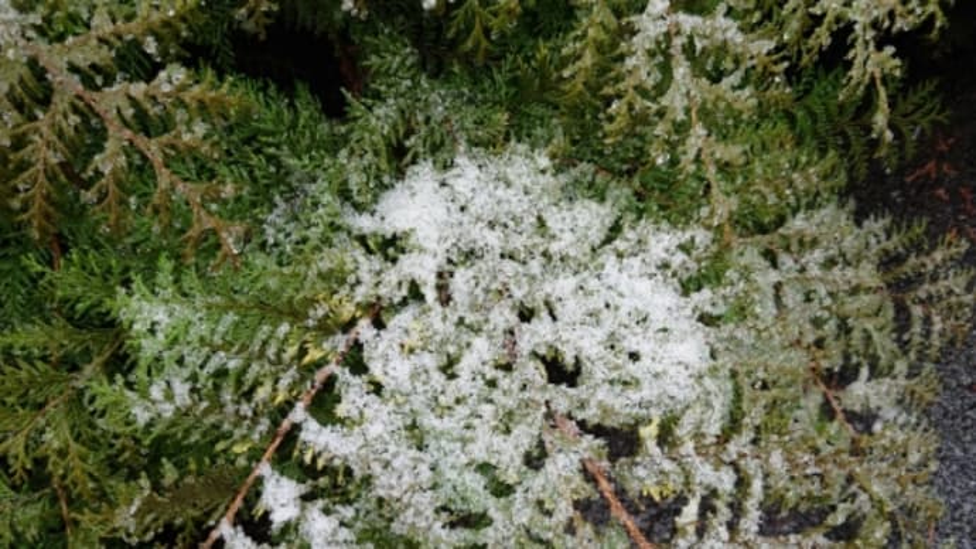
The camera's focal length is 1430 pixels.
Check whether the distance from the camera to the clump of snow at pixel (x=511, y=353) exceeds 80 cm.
yes
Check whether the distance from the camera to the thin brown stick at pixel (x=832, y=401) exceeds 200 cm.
no
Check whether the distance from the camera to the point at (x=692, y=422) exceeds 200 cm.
no
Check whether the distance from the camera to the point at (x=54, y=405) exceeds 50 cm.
yes
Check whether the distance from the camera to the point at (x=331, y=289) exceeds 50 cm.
yes
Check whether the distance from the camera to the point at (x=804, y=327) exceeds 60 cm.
yes
